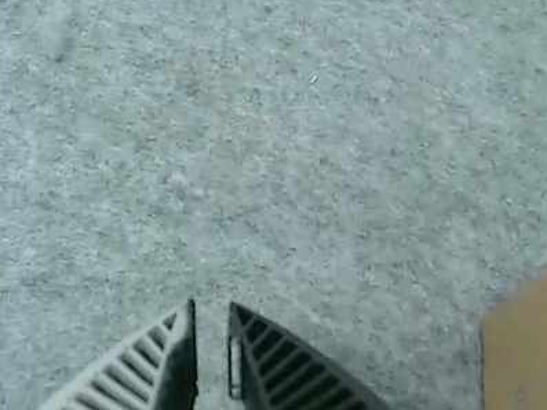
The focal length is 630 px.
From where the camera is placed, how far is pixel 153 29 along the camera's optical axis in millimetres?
264

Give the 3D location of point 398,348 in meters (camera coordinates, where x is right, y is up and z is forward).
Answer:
(0.047, -0.054, 0.234)

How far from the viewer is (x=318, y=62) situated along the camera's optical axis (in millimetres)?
278

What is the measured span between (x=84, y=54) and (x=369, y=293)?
147 mm

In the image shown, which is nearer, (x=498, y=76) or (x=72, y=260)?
(x=72, y=260)

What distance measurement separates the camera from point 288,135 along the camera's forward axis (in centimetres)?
25.9

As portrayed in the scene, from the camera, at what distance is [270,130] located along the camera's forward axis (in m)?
0.258

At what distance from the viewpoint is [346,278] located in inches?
9.45

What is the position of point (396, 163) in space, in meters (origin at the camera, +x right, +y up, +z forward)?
(0.052, 0.018, 0.267)

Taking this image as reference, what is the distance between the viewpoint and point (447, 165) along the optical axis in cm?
27.3

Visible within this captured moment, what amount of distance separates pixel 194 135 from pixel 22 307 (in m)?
0.091

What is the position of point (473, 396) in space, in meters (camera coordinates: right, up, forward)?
(0.075, -0.073, 0.235)

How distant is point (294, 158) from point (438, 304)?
0.268 ft

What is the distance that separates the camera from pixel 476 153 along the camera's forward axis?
0.279 meters

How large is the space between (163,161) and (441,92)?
5.20 inches

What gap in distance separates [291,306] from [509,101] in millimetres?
148

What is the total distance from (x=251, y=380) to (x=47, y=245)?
12.5cm

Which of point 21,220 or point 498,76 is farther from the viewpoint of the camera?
point 498,76

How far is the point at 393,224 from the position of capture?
0.836 feet

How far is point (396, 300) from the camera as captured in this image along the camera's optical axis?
9.52 inches
